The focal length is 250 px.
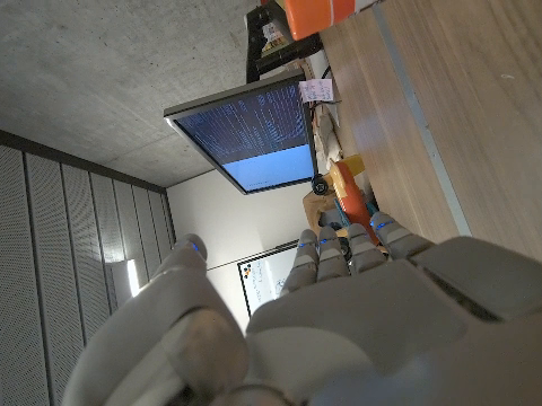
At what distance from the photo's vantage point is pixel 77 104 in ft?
4.384

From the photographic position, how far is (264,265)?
1993mm

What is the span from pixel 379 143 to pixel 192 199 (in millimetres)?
2342

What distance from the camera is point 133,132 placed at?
1665mm

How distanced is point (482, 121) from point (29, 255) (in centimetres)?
174.8

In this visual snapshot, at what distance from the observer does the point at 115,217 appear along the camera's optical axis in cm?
185.5

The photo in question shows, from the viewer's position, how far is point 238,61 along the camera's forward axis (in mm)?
1393

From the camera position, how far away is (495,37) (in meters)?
0.144

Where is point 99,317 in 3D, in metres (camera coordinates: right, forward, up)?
(-1.019, 1.464, -0.631)

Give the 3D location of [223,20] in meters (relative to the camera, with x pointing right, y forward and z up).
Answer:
(-0.215, 1.164, 0.751)

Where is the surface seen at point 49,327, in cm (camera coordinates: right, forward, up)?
(-109.0, 120.6, -56.6)

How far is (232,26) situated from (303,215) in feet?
4.464

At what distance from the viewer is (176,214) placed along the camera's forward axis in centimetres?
253.6

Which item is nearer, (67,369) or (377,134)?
(377,134)

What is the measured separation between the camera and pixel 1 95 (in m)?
1.180

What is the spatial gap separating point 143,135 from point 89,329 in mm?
1143

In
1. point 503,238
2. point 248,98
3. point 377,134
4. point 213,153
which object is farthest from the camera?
point 213,153

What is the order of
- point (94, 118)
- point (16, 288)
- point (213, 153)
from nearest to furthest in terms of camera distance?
point (213, 153) < point (16, 288) < point (94, 118)

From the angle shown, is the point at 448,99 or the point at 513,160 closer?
the point at 513,160

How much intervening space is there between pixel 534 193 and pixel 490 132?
1.71 inches

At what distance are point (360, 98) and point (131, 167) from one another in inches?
81.13

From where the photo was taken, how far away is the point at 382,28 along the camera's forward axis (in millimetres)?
275

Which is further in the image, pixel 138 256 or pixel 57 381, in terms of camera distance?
pixel 138 256
